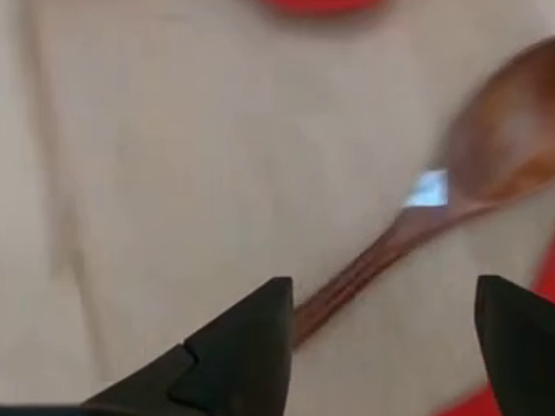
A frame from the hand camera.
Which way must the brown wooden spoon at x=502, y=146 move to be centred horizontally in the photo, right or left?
Left.
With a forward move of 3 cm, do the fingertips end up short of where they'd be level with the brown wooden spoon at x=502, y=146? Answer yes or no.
Yes.
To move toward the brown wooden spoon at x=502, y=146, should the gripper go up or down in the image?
Up.
